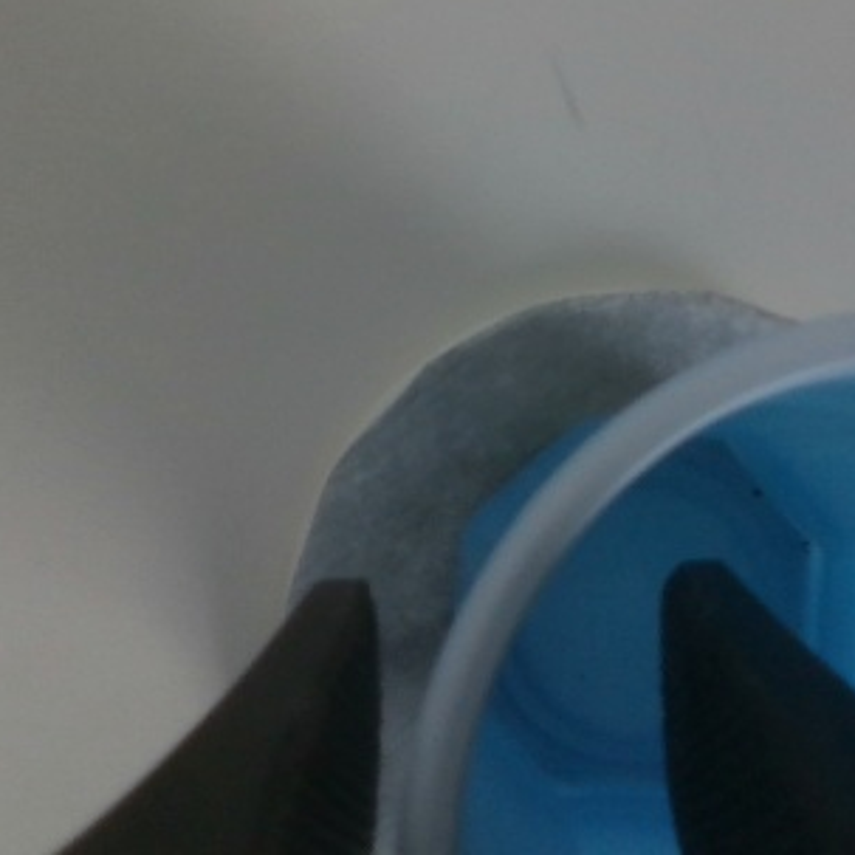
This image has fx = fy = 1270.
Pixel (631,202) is 0.0 in above the table.
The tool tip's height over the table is 1.5 in.
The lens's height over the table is 6.2 in.
